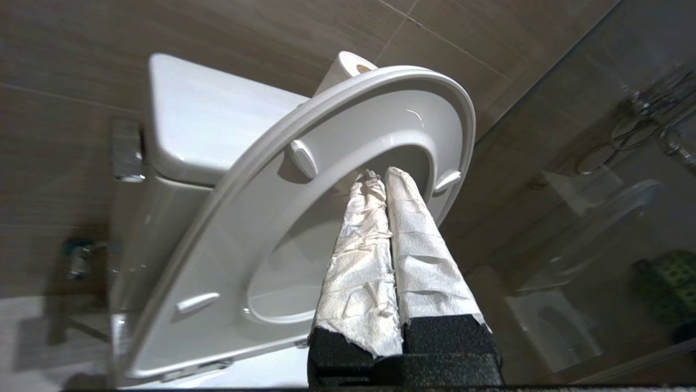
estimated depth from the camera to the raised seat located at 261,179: 12.5in
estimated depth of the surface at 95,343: 34.2in
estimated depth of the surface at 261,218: 13.5in
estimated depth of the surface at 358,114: 12.5in
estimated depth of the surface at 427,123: 14.6in
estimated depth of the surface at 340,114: 12.1in
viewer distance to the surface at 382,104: 12.8in
